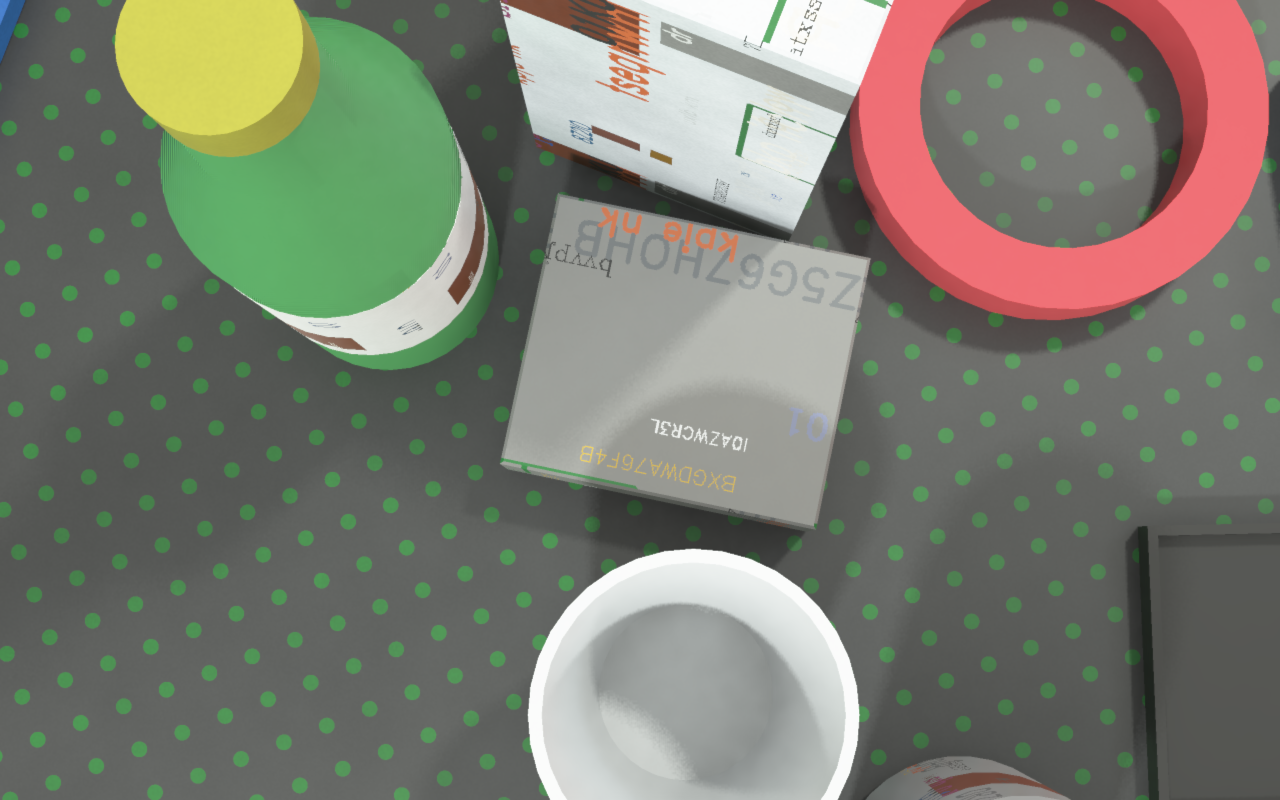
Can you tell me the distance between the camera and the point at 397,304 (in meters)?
0.442

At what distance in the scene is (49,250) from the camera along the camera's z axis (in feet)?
1.808

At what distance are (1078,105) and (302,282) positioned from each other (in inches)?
9.80

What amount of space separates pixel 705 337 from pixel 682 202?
4.9cm

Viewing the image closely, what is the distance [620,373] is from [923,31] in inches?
4.79

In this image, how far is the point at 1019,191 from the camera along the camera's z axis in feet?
1.812

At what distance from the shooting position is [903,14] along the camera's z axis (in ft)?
1.745

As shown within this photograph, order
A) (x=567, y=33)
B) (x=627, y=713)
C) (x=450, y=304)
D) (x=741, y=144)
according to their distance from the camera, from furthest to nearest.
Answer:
(x=627, y=713) → (x=450, y=304) → (x=741, y=144) → (x=567, y=33)

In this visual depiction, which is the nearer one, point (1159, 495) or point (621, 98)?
point (621, 98)

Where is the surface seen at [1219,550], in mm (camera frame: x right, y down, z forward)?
(156, 40, 541)

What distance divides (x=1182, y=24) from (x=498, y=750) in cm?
26.5

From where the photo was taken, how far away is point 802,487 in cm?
51.5

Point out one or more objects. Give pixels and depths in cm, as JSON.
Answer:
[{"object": "cup", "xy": [693, 687], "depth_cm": 53.7}]

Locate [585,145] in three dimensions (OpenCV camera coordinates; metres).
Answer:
(-0.014, -0.066, 0.523)

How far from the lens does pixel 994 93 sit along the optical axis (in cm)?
55.5

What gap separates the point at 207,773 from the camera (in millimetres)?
540

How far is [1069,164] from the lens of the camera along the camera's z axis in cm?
55.3

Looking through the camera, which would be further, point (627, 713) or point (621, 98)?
point (627, 713)
